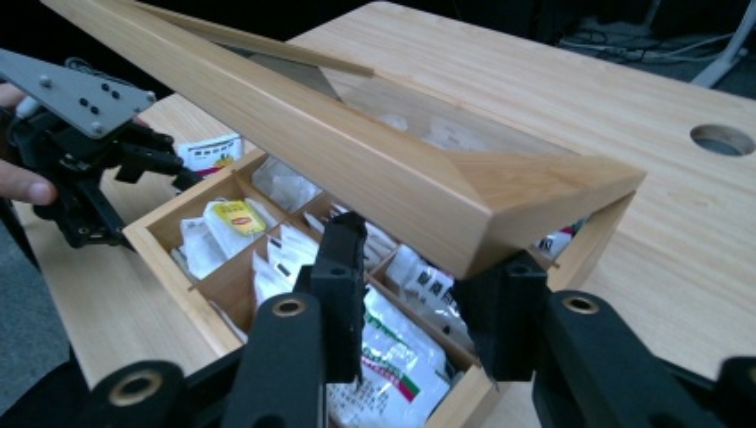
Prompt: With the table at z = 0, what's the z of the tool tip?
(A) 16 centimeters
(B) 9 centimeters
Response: A

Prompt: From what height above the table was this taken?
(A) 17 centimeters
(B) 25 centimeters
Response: B

